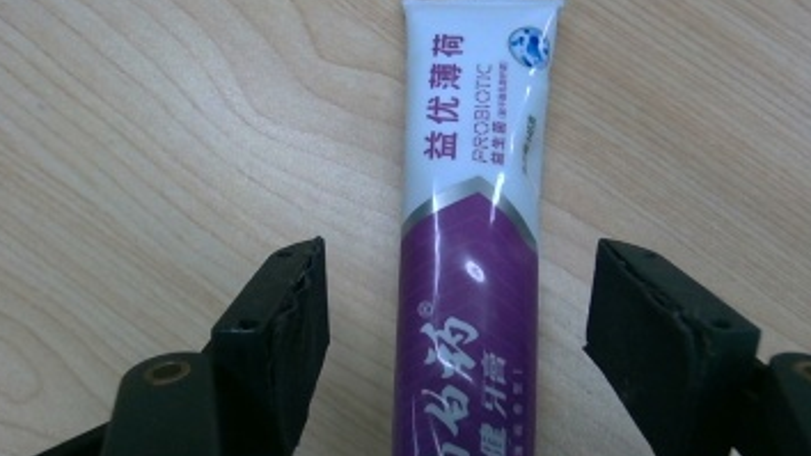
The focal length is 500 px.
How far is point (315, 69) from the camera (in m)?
0.145
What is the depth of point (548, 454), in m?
0.127
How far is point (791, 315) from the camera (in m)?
0.135
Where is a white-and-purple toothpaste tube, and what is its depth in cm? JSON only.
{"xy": [482, 37], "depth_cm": 13.2}
